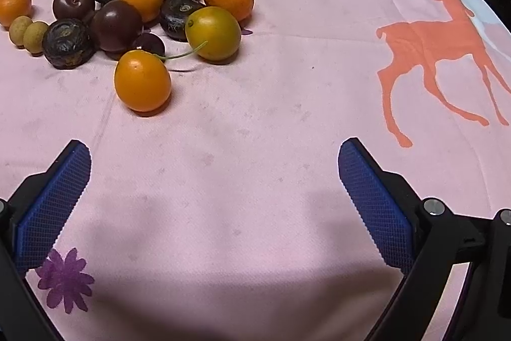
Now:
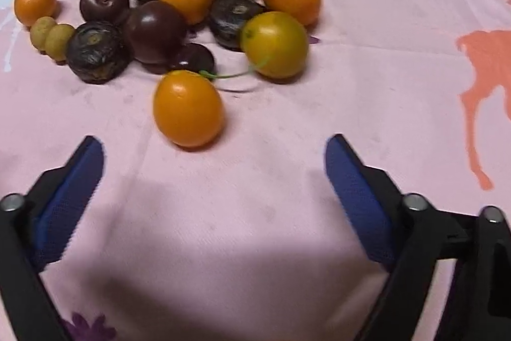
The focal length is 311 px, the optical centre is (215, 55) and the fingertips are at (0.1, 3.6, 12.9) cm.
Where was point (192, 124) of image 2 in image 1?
[146, 93]
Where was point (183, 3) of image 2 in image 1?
[139, 2]
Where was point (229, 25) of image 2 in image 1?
[176, 20]
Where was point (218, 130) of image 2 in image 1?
[167, 99]
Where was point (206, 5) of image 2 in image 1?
[158, 5]
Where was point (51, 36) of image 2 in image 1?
[28, 32]
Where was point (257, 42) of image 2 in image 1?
[197, 30]
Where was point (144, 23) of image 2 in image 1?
[108, 18]
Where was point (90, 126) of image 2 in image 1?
[63, 103]
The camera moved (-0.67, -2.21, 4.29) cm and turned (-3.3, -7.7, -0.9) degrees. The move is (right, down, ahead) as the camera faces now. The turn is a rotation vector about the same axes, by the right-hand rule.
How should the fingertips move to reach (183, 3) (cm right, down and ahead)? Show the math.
Match in image 1: (139, 2)
Lens distortion: small
Corrected for the turn = (139, 2) rotated by (3.3, 7.7, 0.9) degrees = (182, -16)
Parallax in y = -16 - 3 = -19 px
Pixels from centre = -16 - 55 = -71 px
Depth = (focal length * move down - pixels from centre * move ahead) / parallax = (311 * (-2.21) - (-71) * 4.29) / (-19) = (-687.31 - (-304.59)) / (-19) = -382.72 / (-19) = 20.1 cm
Right of the camera = (x - centre x) * depth / focal length = (183 - 215) * 20.1 / 311 = -2.1 cm
Down from the camera = (y - centre y) * depth / focal length = (3 - 55) * 20.1 / 311 = -3.4 cm
Offset = (right, down, depth) - fingertips = (-2.1, -3.4, 20.1) - (0.1, 3.6, 12.9) = (-2.2, -7.0, 7.2) cm
Would the fingertips close on that exact spot? no
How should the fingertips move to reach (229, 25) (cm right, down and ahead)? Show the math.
Match in image 1: (176, 20)
Lens distortion: too large to triangulate
Depth: about 19.5 cm
Right of the camera = (x - centre x) * depth / focal length = (229 - 215) * 19.5 / 311 = 0.9 cm
Down from the camera = (y - centre y) * depth / focal length = (25 - 55) * 19.5 / 311 = -1.9 cm
Offset = (right, down, depth) - fingertips = (0.9, -1.9, 19.5) - (0.1, 3.6, 12.9) = (0.8, -5.5, 6.6) cm
Would the fingertips close on that exact spot? no
